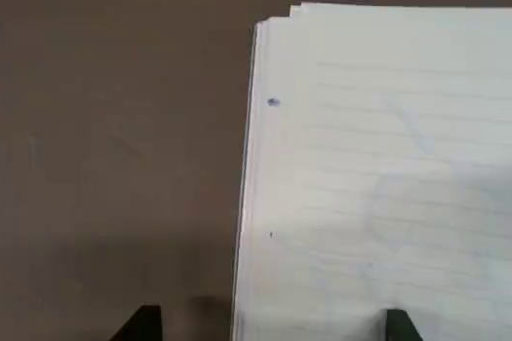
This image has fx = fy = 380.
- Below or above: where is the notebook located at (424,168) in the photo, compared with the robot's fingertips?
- above
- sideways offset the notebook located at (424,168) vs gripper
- right 5.7 cm
